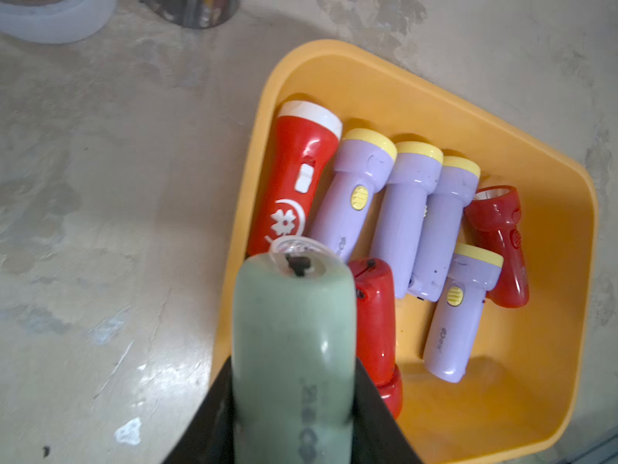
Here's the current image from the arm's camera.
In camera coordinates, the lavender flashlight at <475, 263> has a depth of 9.9 inches.
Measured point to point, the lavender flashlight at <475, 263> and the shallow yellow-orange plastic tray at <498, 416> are 6.3 inches apart.
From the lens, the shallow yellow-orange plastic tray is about 10.7 inches away.
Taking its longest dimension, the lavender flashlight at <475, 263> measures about 5.0 inches.
